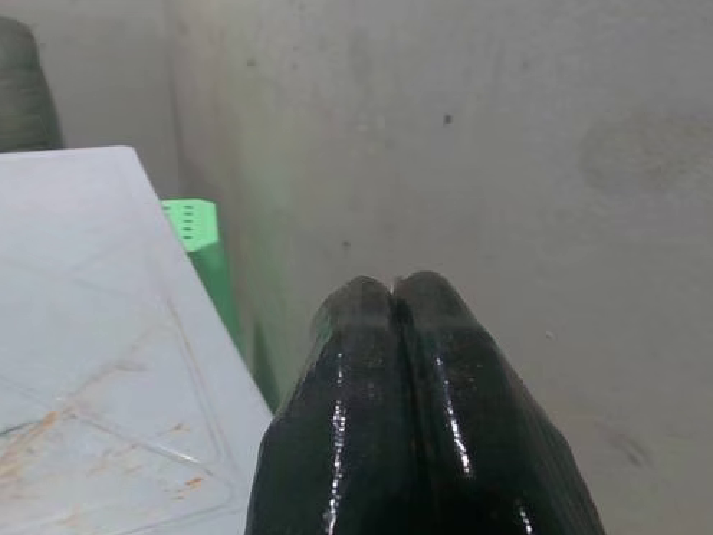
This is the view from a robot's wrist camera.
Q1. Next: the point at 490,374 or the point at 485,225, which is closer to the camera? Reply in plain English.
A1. Between the point at 490,374 and the point at 485,225, the one closer to the camera is the point at 490,374.

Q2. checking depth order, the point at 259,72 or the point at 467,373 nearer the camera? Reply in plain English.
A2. Looking at the point at 259,72 and the point at 467,373, the camera sits closer to the point at 467,373.

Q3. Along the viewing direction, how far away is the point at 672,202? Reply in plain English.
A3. The distance between the lens and the point at 672,202 is 294 mm.

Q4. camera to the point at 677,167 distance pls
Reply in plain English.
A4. The depth of the point at 677,167 is 289 mm.

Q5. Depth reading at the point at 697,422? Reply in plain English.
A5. Looking through the camera, the point at 697,422 is about 302 mm away.

